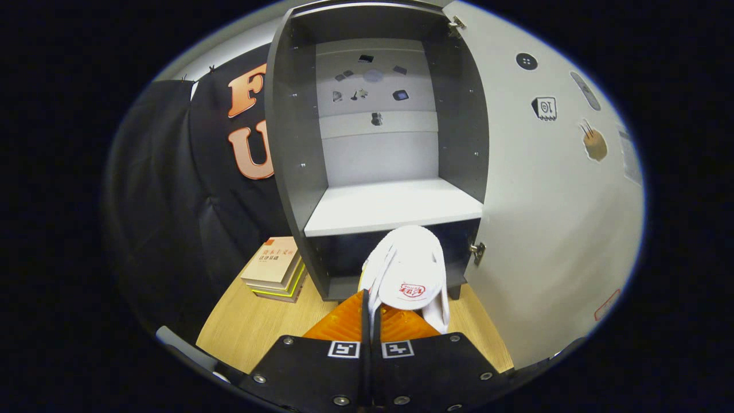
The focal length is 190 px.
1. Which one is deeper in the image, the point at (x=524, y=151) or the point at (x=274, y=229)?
the point at (x=274, y=229)
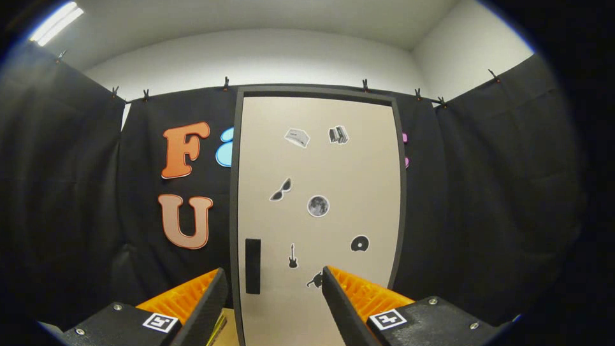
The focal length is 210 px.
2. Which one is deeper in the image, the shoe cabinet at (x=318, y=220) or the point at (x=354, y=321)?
the shoe cabinet at (x=318, y=220)
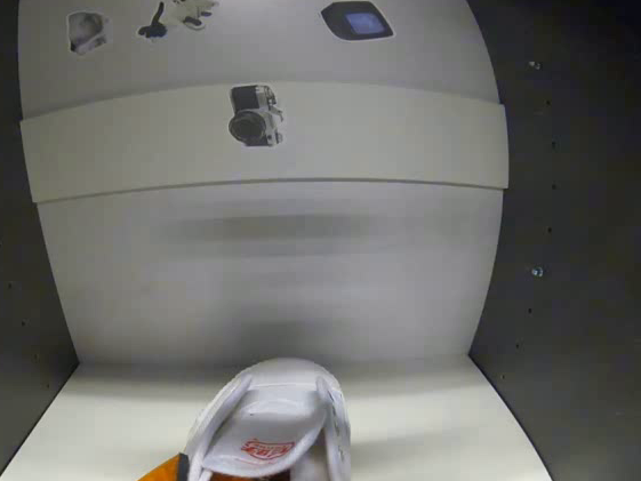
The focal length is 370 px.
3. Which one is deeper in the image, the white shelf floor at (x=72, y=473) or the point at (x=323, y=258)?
the point at (x=323, y=258)
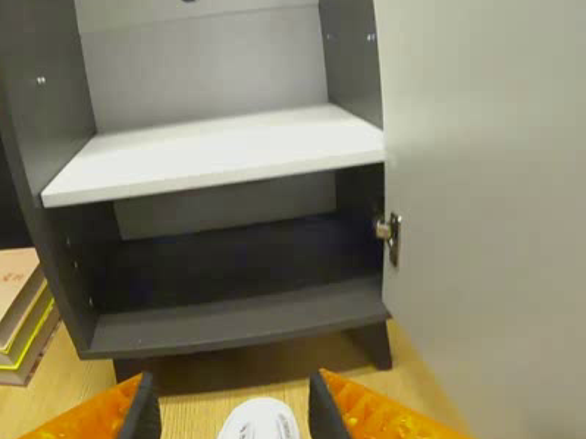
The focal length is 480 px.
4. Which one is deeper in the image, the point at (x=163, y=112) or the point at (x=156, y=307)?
the point at (x=163, y=112)
